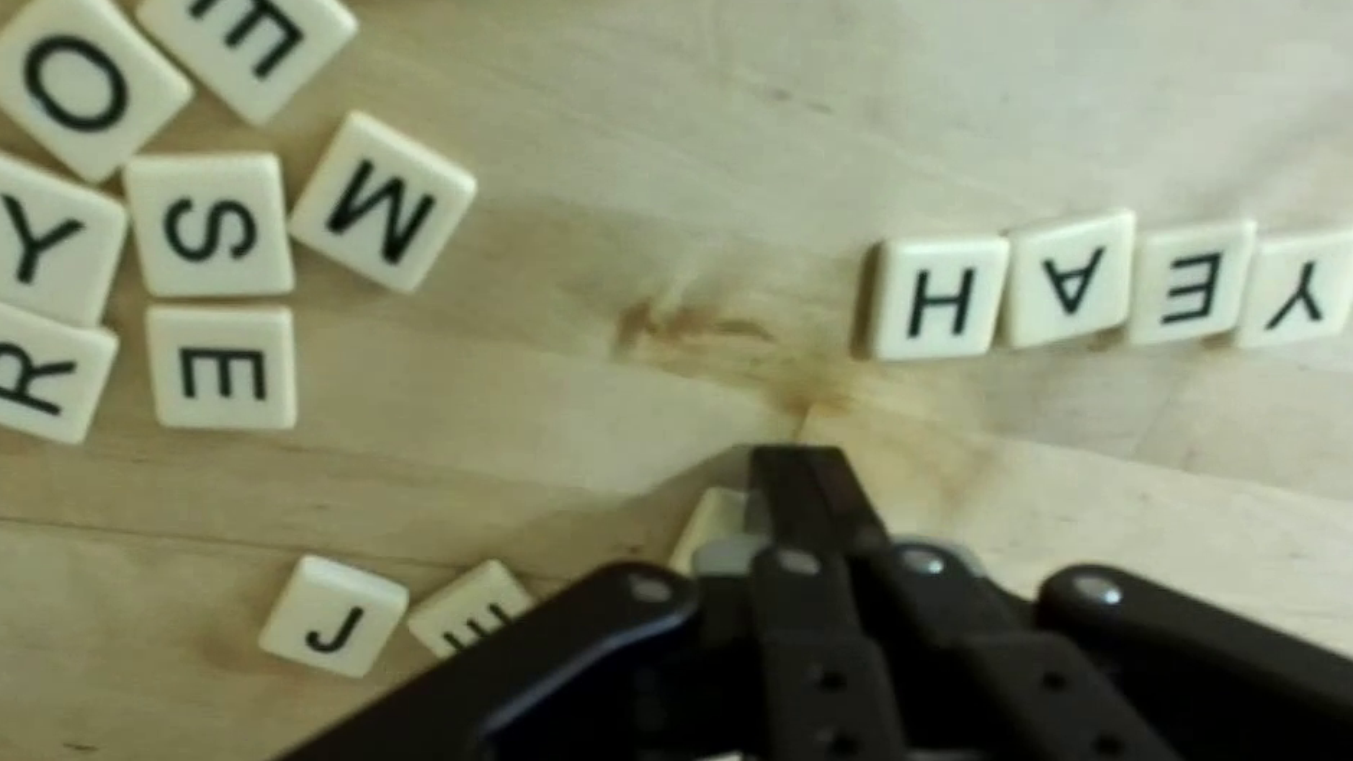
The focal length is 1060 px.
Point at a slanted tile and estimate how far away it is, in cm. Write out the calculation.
Position in the image: (71, 72)
Endpoints: (28, 132), (133, 27)
Span in pixels = √((133 − 28)² + (132 − 27)²) = 148 px
Real span ≈ 1.8 cm
Depth = focal length × real span / span in pixels = 1060 × 1.8 / 148 = 12.9 cm
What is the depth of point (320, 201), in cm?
13.6
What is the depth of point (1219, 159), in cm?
15.5
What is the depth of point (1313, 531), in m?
0.197
